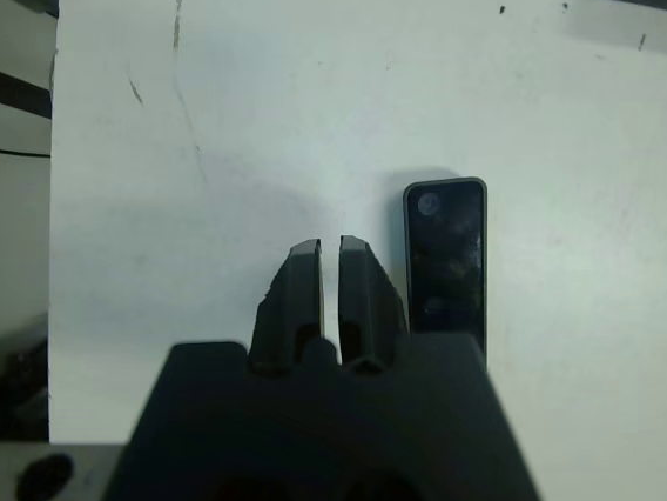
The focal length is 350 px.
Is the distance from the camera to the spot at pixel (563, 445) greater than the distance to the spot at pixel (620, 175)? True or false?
true
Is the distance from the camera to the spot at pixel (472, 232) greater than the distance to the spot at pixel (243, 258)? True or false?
false
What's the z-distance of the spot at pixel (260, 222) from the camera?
14.7cm
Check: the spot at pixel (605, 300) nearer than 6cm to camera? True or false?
false
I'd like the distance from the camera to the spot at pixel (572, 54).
11.9cm
